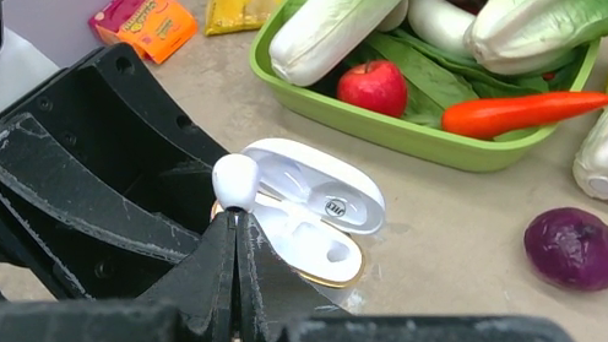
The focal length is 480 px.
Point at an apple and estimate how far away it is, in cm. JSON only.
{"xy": [372, 86], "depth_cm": 51.5}
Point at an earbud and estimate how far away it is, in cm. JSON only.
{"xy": [235, 172], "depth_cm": 14.2}
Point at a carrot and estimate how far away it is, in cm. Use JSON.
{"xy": [478, 119], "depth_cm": 46.5}
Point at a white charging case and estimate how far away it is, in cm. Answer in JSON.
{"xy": [318, 200], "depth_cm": 16.2}
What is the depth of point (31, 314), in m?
0.034
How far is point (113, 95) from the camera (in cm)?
17.9
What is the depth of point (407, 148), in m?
0.531
